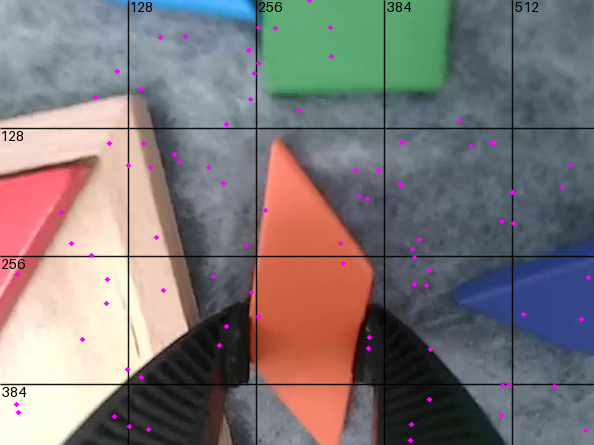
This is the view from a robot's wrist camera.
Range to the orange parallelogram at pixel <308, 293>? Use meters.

0.112 meters, roughly.

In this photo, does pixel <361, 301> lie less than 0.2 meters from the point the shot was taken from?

yes

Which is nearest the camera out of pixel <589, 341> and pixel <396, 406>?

It's pixel <396, 406>.

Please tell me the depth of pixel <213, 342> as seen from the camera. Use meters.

Pixel <213, 342> sits about 0.107 meters away.

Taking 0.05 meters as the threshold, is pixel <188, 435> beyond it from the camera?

yes

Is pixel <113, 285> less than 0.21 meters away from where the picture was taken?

yes

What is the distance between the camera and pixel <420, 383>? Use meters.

Somewhere near 0.095 meters.

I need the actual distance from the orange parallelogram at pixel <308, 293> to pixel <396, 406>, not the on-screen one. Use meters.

It's about 0.032 meters.

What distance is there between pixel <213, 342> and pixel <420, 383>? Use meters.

It comes to 0.042 meters.

